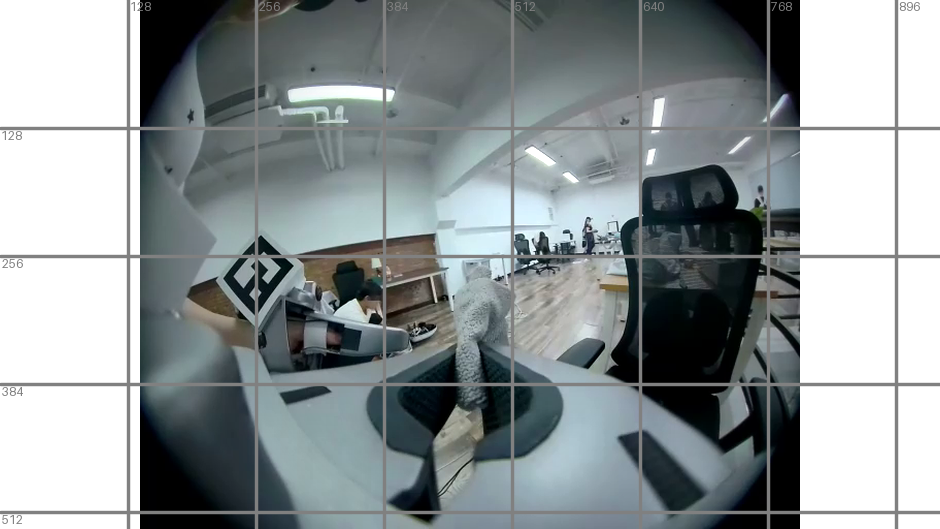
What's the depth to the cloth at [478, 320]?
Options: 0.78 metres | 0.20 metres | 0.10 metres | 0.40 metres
0.10 metres
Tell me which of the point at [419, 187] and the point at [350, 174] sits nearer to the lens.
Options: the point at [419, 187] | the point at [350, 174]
the point at [350, 174]
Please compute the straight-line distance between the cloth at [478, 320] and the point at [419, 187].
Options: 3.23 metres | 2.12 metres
3.23 metres
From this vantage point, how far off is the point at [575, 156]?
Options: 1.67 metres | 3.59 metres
3.59 metres
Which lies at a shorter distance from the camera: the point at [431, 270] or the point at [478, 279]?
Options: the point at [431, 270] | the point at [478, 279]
the point at [478, 279]
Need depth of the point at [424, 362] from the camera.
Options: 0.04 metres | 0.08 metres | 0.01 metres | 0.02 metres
0.08 metres
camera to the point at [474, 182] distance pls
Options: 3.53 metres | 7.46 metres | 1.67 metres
3.53 metres
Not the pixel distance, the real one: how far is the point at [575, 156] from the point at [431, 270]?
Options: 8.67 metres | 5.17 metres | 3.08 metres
5.17 metres
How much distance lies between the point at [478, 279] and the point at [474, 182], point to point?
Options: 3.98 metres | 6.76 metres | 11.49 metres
3.98 metres
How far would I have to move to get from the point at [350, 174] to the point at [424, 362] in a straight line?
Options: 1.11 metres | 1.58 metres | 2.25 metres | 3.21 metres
3.21 metres
